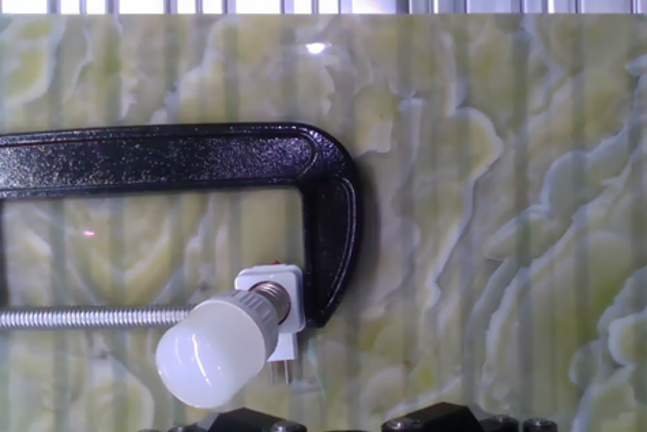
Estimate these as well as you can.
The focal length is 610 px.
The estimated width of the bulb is 46mm.
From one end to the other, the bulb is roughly 68mm.
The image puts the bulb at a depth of 309mm.
